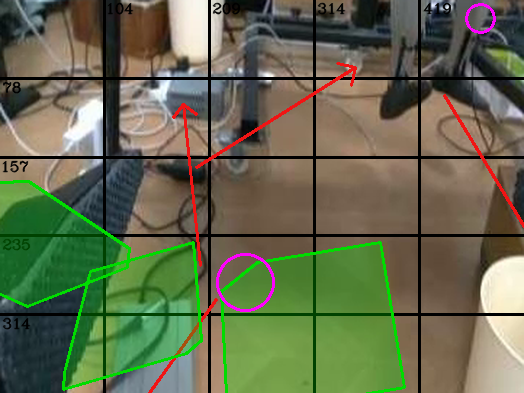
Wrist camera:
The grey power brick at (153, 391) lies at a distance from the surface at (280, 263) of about 0.40 m.
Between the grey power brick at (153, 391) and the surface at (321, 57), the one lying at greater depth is the surface at (321, 57).
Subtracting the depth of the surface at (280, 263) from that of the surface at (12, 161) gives 0.25 m.
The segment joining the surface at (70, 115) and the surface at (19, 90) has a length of 0.22 m.
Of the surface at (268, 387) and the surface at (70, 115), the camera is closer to the surface at (268, 387).
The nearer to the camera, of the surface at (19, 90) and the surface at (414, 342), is the surface at (414, 342).
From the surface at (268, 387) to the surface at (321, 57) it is 1.46 m.
